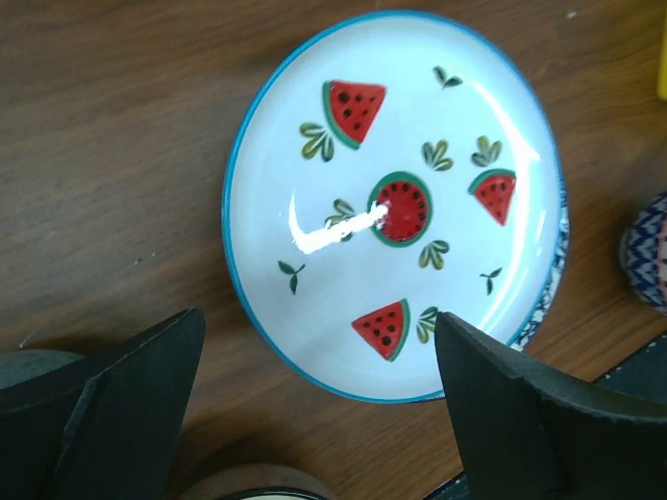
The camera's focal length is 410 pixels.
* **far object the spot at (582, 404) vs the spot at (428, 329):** The spot at (428, 329)
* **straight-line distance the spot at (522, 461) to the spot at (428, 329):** 16.4 centimeters
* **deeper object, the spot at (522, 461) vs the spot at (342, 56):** The spot at (342, 56)
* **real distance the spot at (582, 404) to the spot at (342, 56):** 18.4 centimeters
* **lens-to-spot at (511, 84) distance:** 23.2 centimeters
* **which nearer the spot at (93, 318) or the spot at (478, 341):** The spot at (478, 341)
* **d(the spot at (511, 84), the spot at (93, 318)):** 26.9 centimeters
